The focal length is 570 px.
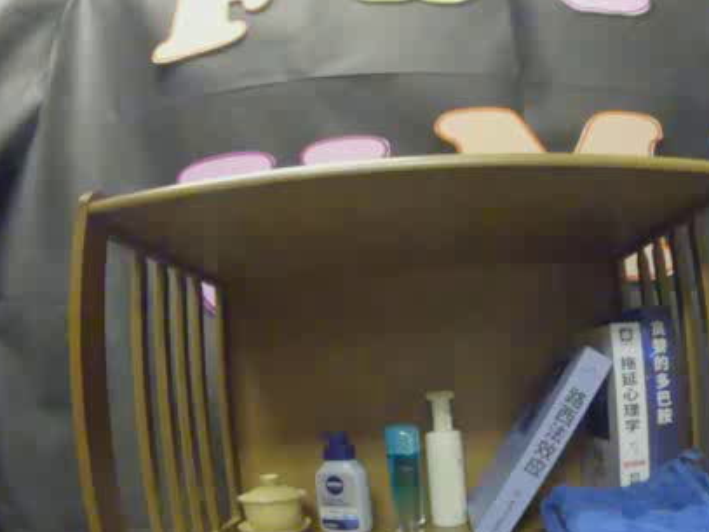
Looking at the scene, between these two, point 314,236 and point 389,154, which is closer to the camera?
point 314,236

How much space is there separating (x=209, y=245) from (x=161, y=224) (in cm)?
9.0

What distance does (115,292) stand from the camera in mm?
794

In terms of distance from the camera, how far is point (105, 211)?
46.4cm

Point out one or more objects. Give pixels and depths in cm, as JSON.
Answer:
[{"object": "folded blue towel", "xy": [654, 531], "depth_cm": 33.3}, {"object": "white pump bottle", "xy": [446, 461], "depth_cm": 62.6}, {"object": "dark cap", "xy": [340, 449], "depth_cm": 61.9}]

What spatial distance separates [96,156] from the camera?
84.6cm

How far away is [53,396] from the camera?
0.72m

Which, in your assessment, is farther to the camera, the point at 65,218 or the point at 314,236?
the point at 65,218

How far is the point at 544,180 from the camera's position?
46.3 centimetres

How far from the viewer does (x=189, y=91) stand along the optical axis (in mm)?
910

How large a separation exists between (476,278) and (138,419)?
468 mm

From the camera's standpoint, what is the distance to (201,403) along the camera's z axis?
0.63 m

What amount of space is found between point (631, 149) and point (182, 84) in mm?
741

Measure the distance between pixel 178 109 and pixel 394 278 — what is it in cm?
50.5

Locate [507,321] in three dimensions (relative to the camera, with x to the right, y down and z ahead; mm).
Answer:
(201, 81, 730)

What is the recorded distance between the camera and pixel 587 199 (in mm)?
499

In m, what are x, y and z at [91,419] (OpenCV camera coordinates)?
(-0.215, 0.122, 0.408)

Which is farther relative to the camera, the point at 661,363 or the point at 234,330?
the point at 234,330
